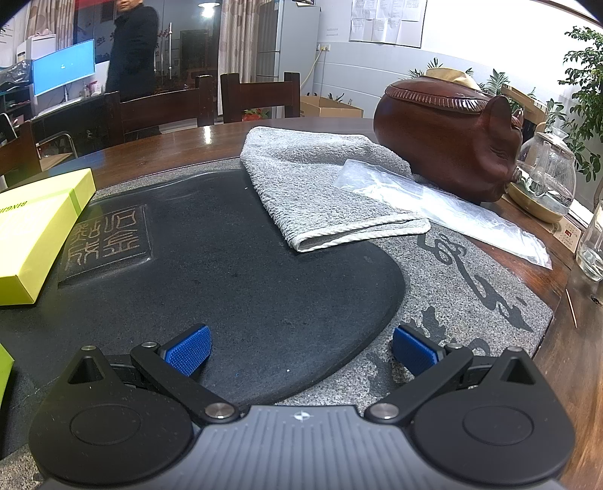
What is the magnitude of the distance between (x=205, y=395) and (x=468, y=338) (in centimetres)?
16.6

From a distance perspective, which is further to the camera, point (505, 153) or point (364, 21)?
point (364, 21)

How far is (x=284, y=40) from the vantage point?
251.8cm

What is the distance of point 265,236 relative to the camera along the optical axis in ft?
0.765

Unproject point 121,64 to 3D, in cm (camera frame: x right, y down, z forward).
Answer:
(-115.1, -126.3, 120.8)

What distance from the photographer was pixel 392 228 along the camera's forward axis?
9.61 inches

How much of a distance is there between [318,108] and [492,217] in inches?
71.35

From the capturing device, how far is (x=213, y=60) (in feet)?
9.238

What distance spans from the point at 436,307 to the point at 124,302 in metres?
0.215

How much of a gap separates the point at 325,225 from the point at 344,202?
0.044 metres

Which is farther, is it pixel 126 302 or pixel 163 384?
pixel 126 302

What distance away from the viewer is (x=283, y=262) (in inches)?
8.21

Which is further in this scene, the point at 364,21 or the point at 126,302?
the point at 364,21

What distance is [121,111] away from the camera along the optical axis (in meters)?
0.696

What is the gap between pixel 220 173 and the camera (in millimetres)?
327

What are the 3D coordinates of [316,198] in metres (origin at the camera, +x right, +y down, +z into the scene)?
(0.015, -0.058, 0.260)

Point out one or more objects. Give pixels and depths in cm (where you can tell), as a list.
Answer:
- folded grey towel (320,189): 27.5 cm
- yellow-green box (34,222)
- clear plastic bag (445,207)
- brown pig-shaped clay pot (449,132): 26.5 cm
- person (132,45): 120.6 cm
- glass kettle (547,177)

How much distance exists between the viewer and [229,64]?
283.4 cm
